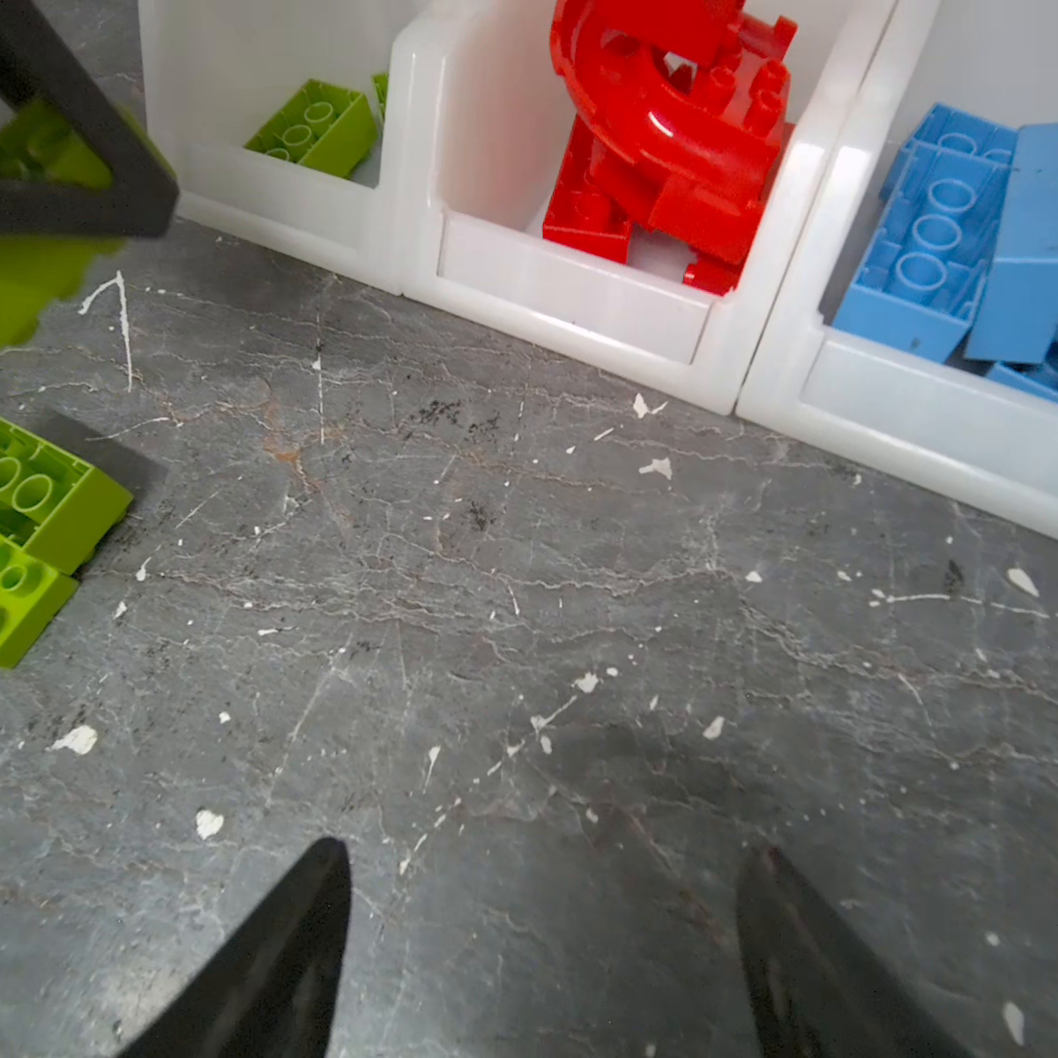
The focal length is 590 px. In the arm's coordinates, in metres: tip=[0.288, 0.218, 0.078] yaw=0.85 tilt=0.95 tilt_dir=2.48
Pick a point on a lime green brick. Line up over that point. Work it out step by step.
Lime green brick: at (320, 134)
Where the gripper would land: (563, 863)
Error right in the picture ≈ -0.102 m
Error up in the picture ≈ 0.269 m
Picture right, in the arm's axes = (cos(yaw), sin(yaw)) = (cos(0.85), sin(0.85)) = (0.660, 0.751)
Picture up, in the arm's axes = (-sin(yaw), cos(yaw)) = (-0.751, 0.660)
Move = error right × picture right + error up × picture up = -0.102 × (0.660, 0.751) + 0.269 × (-0.751, 0.660) = (-0.269, 0.101) m
New position = tip + move = (0.288, 0.218) + (-0.269, 0.101) = (0.019, 0.319) m
Length of the move = √((-0.269)² + 0.101²) = 0.287 m
Already lined up (within 0.02 m)? 0.287 ≥ 0.02, so no
